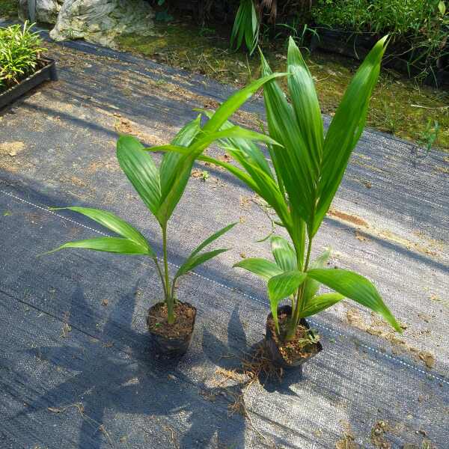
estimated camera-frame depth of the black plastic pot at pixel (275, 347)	1.46 meters
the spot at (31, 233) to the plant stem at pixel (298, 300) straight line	0.74 meters
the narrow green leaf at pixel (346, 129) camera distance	1.18 meters
